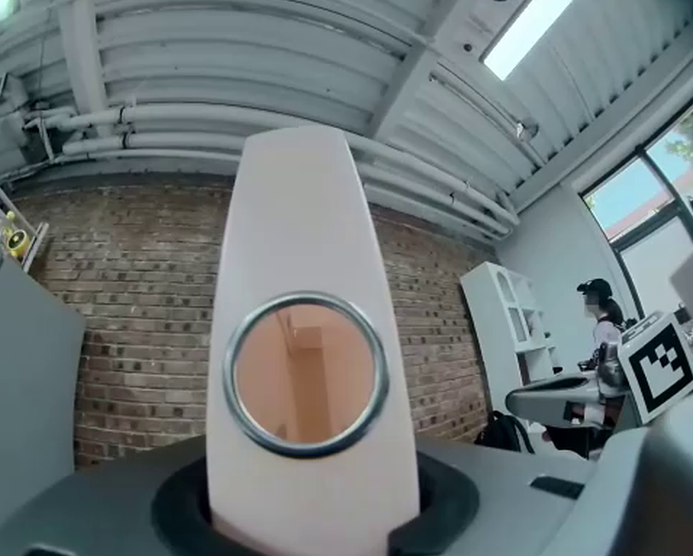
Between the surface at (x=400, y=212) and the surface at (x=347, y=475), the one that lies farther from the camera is the surface at (x=400, y=212).
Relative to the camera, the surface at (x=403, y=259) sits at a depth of 1.6 metres.
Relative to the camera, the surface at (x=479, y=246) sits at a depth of 2.5 metres.
